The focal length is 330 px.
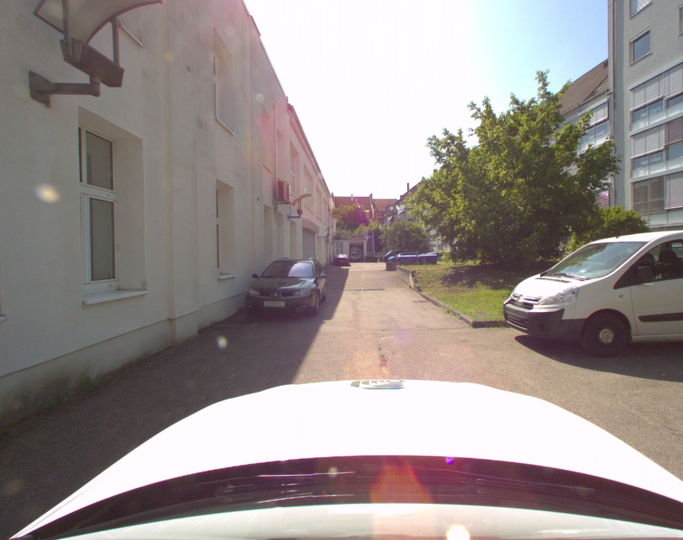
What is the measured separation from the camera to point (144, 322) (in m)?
5.33

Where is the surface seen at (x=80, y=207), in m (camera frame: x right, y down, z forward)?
(-2.99, -0.73, 4.13)

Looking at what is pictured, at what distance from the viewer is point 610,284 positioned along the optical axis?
461 centimetres

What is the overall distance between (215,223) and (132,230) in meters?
3.60

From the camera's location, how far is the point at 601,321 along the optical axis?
4.66 meters

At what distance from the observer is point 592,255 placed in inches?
206

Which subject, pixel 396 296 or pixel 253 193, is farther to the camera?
pixel 396 296

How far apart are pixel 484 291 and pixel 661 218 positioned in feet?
56.1

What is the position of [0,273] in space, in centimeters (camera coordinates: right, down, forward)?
(-305, 2, 333)

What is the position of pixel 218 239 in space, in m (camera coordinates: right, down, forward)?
(-3.12, -0.80, 8.90)

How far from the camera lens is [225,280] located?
8.41 meters

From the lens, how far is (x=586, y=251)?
219 inches

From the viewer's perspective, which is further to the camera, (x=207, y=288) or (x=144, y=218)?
(x=207, y=288)

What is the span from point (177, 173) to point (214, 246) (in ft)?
6.84

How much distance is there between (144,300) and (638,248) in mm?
7433

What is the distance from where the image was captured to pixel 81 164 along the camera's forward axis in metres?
4.16

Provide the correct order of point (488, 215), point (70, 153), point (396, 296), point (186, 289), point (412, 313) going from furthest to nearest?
point (488, 215) → point (396, 296) → point (412, 313) → point (186, 289) → point (70, 153)

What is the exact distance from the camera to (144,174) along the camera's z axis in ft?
17.4

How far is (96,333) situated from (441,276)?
39.0ft

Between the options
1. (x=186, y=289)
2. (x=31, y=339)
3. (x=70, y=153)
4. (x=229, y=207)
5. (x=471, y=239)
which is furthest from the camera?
(x=471, y=239)

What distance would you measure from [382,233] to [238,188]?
196 feet

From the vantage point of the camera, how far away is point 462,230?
1515cm

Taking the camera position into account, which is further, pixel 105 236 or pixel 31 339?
pixel 105 236
